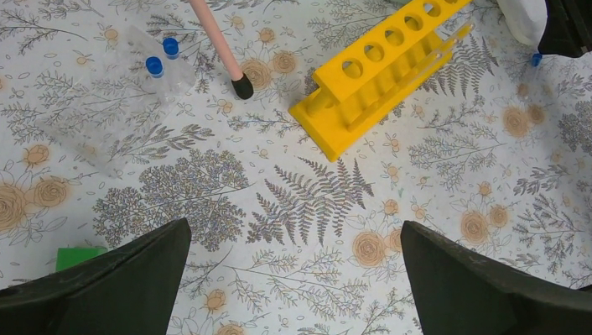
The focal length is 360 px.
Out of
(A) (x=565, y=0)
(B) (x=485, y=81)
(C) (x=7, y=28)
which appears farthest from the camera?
(B) (x=485, y=81)

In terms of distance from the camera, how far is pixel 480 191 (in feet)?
1.497

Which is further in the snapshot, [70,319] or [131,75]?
[131,75]

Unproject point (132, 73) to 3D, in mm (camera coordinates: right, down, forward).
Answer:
(-173, -99, 385)

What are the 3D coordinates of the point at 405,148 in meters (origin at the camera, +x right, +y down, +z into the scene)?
(0.135, -0.023, 0.445)

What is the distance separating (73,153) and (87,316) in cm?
32.8

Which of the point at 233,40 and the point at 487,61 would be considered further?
the point at 487,61

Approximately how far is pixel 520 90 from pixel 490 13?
12.4 centimetres

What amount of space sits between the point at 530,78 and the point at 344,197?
1.158 feet

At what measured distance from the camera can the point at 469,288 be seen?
0.089 meters

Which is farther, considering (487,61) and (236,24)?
(487,61)

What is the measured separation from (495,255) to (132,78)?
471 millimetres

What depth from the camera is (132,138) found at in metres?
0.368

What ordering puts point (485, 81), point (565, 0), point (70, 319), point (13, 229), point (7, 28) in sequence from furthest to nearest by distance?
point (485, 81)
point (565, 0)
point (7, 28)
point (13, 229)
point (70, 319)

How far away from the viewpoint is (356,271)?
391 mm

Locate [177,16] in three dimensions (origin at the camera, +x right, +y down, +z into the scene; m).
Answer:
(-0.134, -0.170, 0.414)

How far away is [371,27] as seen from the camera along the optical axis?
0.477 m

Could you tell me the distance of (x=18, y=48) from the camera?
1.192ft

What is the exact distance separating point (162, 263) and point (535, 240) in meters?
0.497

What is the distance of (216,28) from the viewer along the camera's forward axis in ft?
1.128

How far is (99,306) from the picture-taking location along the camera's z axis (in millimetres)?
81

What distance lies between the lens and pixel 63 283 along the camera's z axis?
0.080 metres

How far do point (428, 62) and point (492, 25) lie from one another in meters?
0.202
